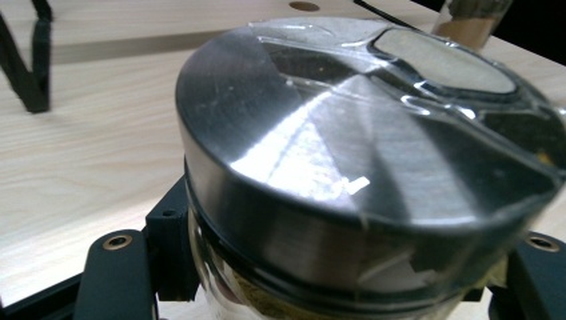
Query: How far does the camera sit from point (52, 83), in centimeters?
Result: approximately 27.9 cm
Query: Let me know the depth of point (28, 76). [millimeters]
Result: approximately 237 mm
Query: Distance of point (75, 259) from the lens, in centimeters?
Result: approximately 16.4 cm
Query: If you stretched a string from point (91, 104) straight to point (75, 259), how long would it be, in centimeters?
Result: approximately 15.6 cm
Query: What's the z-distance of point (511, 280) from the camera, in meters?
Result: approximately 0.066 m
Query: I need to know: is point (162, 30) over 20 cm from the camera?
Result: yes
